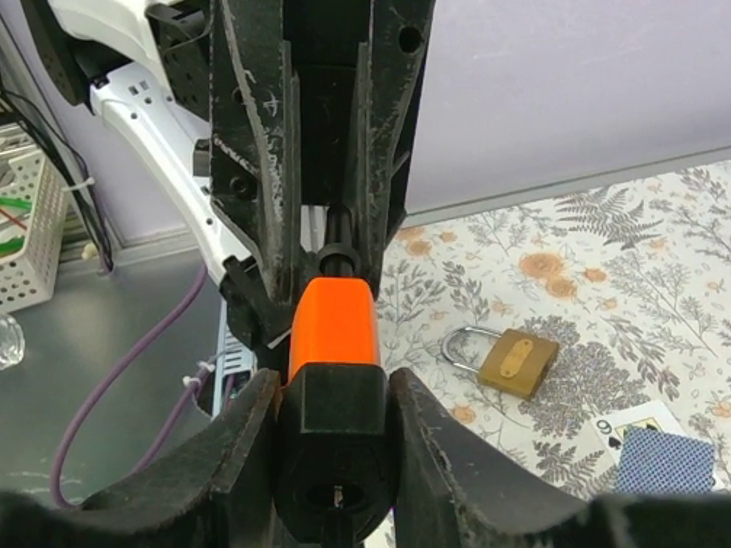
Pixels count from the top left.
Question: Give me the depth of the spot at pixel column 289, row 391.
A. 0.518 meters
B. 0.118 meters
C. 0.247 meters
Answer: B.

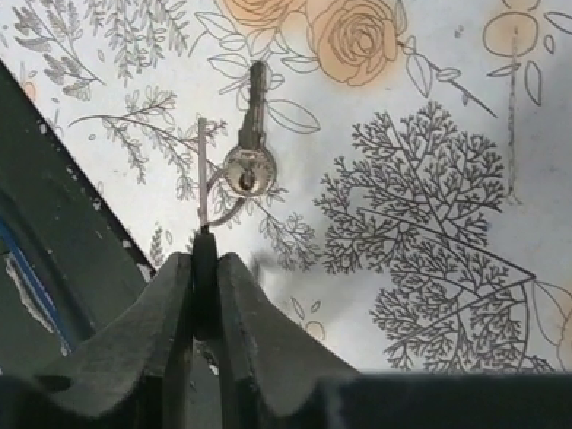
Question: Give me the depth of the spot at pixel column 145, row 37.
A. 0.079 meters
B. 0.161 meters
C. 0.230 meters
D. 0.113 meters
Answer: C.

